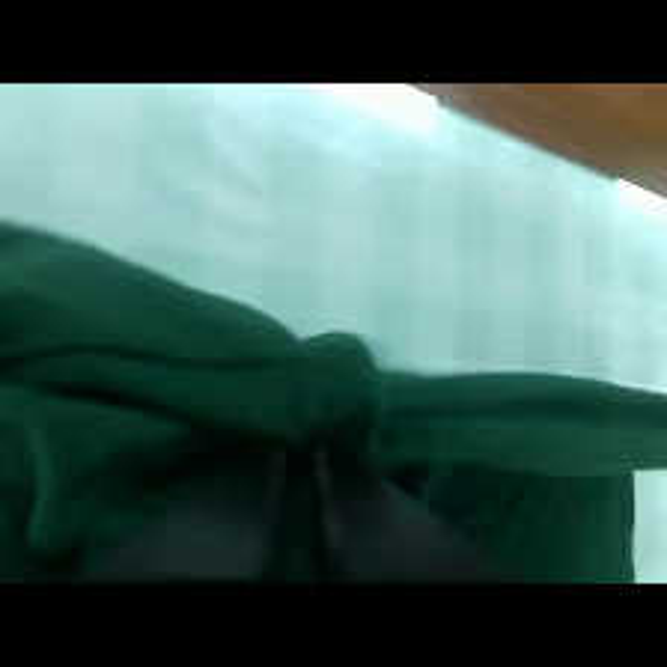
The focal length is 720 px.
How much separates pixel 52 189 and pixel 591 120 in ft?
1.48

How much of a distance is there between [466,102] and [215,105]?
0.670 ft

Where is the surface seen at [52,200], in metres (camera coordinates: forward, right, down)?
(0.324, -0.117, -0.065)

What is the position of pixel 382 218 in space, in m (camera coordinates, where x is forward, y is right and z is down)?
(0.446, 0.045, -0.079)

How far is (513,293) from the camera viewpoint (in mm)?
516

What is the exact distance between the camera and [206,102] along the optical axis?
0.38m

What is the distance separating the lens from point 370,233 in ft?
1.44

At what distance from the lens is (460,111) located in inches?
19.51

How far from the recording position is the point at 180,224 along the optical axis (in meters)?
0.36

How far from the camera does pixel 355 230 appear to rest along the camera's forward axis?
0.43 meters

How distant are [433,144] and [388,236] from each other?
8.0 cm

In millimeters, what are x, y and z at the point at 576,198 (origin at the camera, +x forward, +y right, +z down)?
(571, 212, -118)

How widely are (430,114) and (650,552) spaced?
39.9cm

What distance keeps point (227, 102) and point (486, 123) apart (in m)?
0.21

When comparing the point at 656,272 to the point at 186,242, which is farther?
the point at 656,272

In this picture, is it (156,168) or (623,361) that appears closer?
(156,168)

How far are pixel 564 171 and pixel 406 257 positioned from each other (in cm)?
19.5

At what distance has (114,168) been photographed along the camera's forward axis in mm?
343

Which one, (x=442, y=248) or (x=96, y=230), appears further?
(x=442, y=248)

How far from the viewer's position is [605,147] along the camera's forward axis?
601 millimetres

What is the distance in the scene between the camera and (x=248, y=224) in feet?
1.27
